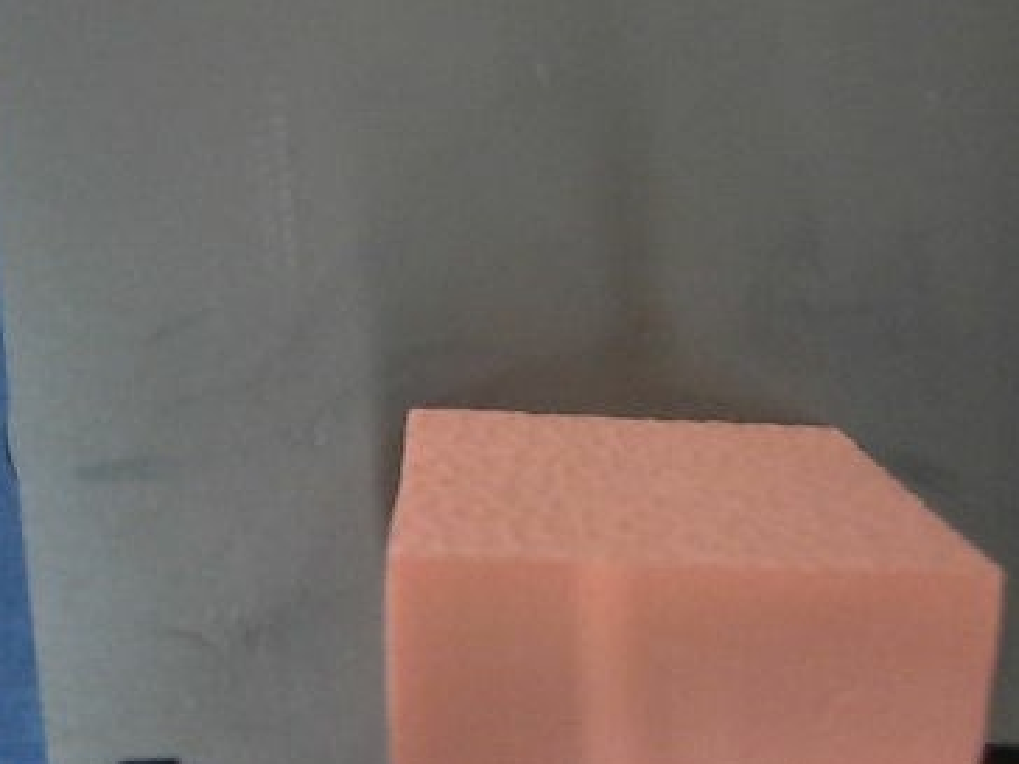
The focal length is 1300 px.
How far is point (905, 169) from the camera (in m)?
0.174
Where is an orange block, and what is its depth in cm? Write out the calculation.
Position in the image: (690, 647)
Edge pixels: (389, 696), (985, 701)
Size in the image = sqrt((985 - 389)**2 + (701 - 696)**2) = 596 px
Physical size ~ 5.7 cm
Distance = focal length * physical size / size in the image = 1300 * 5.7 / 596 = 12.4 cm
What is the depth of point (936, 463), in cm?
18.1
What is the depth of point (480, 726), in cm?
12.5
